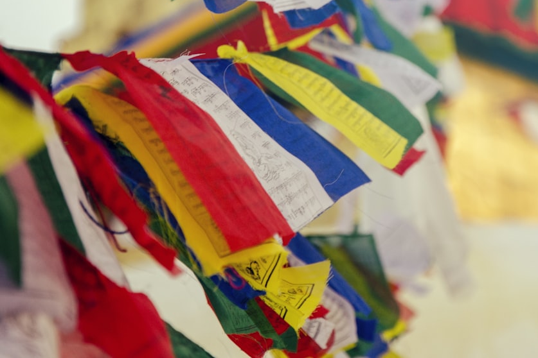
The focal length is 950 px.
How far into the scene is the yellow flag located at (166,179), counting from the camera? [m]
0.912
